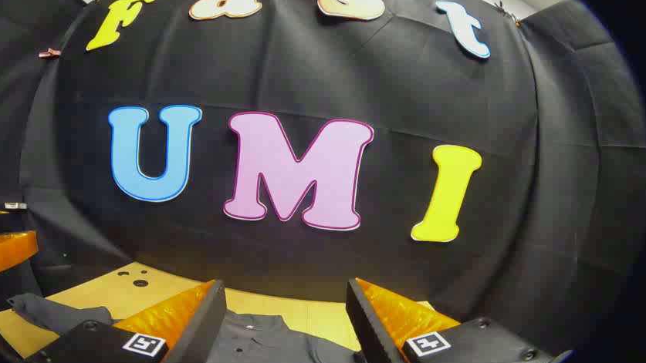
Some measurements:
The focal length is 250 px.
**Question:** what depth is the surface at <431, 13> at
I need it in inches.
**Answer:** 21.4 inches.

**Question:** Looking at this photo, what's the depth of the surface at <280, 28> in inches?
**Answer:** 21.2 inches.

**Question:** Measure how far the surface at <268, 195> and the surface at <280, 28> are from each other. I need it in inches.
**Answer:** 20.1 inches.

**Question:** Can you measure the surface at <431, 13> to the surface at <421, 125> in inches?
**Answer:** 17.0 inches.

**Question:** How far does the surface at <474, 126> sit from the surface at <306, 139> in inches?
**Answer:** 18.9 inches.

**Question:** What is the depth value of the surface at <474, 126> in inches?
**Answer:** 23.4 inches.

**Question:** How far from the camera would you say the surface at <268, 195> is in inches?
**Answer:** 23.8 inches.

